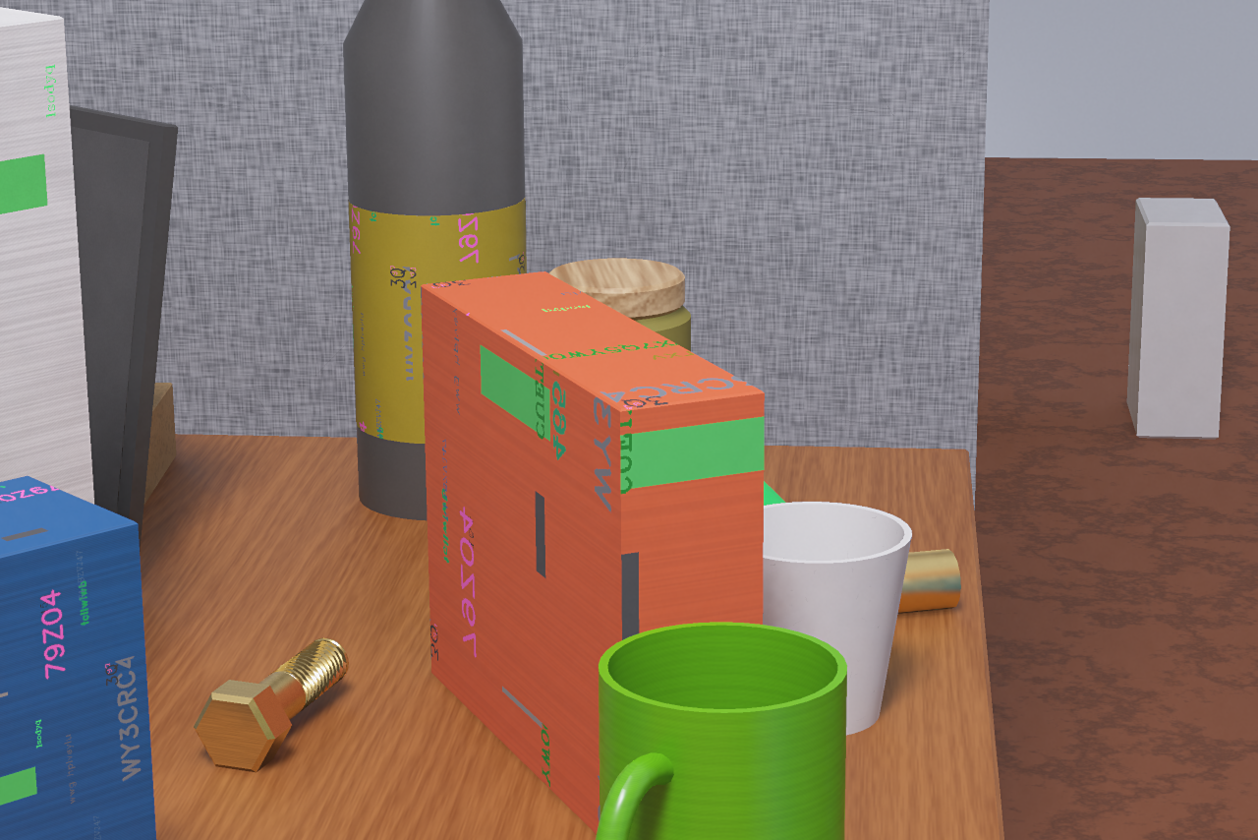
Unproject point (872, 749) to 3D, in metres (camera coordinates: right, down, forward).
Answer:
(0.097, 0.131, 1.111)

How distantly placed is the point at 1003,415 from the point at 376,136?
101.70 inches

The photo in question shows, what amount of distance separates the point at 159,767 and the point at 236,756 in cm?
3.2

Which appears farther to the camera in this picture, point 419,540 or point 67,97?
point 419,540

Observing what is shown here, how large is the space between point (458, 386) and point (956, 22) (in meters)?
0.590

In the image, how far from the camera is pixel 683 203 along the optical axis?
164.5cm

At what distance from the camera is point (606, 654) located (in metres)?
0.911

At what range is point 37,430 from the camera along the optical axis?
1.064 metres

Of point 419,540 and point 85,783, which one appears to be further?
point 419,540

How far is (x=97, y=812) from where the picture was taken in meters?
0.871

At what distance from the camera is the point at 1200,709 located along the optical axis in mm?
2820

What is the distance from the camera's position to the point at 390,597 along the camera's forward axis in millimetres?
1285

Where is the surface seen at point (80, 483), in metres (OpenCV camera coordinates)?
(-0.213, 0.025, 1.083)

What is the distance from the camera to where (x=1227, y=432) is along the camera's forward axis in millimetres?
3761

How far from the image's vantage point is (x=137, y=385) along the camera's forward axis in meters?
1.275

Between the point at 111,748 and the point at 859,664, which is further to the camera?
the point at 859,664

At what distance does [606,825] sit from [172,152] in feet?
1.703

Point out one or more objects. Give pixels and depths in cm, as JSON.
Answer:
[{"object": "bolt", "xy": [266, 707], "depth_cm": 108.9}]
